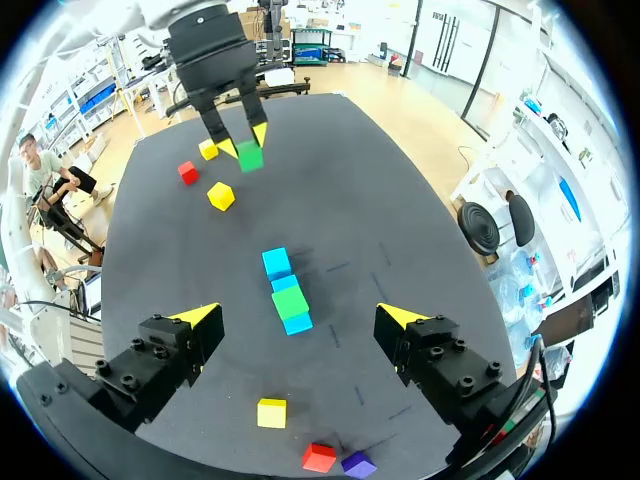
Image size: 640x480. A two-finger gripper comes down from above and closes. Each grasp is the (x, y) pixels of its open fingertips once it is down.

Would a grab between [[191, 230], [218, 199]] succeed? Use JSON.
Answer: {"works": false, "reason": "finger_hits_object"}

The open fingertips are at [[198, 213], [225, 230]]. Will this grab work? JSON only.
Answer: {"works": false, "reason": "misses"}

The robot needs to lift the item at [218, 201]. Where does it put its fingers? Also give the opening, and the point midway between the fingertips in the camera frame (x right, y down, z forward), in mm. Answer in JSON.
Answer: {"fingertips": [[207, 214], [235, 185]], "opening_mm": 70, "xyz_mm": [-141, -56, 332]}

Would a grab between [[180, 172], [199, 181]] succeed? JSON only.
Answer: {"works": true}

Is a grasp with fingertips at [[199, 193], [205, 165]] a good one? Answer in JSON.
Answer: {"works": false, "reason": "slips"}

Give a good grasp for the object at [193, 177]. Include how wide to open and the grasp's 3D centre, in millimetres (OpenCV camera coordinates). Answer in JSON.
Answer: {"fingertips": [[179, 182], [200, 169]], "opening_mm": 51, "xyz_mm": [-228, -112, 361]}

